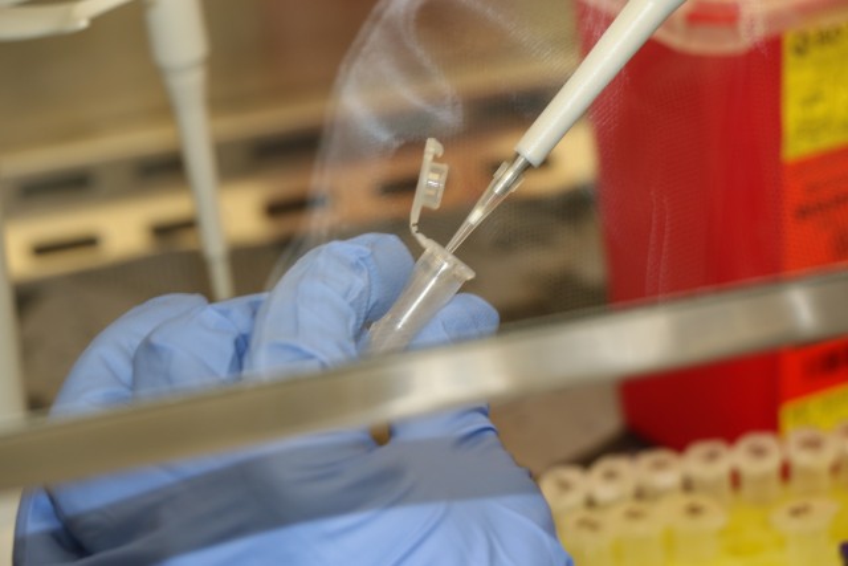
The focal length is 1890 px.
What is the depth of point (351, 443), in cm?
33.6
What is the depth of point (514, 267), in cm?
43.7
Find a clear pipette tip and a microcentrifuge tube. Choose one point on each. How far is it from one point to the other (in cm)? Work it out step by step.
Clear pipette tip: pixel (490, 198), depth ≈ 34.4 cm
Microcentrifuge tube: pixel (425, 271), depth ≈ 34.9 cm
Offset across the image ≈ 1.8 cm
Depth offset = 34.9 - 34.4 = 0.5 cm
Total distance = √(offset across the image² + depth offset²) = √(1.8² + 0.5²) = 1.9 cm
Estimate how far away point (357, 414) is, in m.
0.262
